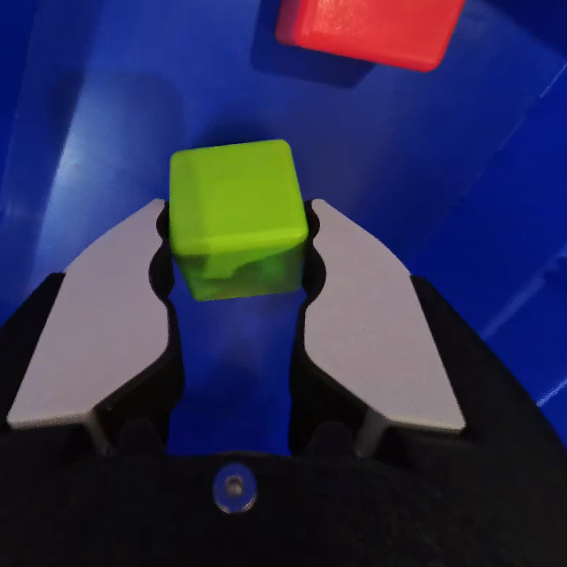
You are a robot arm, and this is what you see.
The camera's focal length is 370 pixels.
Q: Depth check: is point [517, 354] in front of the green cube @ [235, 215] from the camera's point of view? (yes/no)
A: no
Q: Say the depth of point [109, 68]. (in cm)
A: It's 11.8 centimeters away.
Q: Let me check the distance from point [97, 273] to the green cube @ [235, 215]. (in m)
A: The distance is about 0.043 meters.
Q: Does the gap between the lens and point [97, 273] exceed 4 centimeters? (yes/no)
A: yes
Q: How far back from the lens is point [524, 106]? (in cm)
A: Roughly 15.2 centimeters.
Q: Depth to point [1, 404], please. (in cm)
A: It's roughly 6.1 centimeters from the lens.
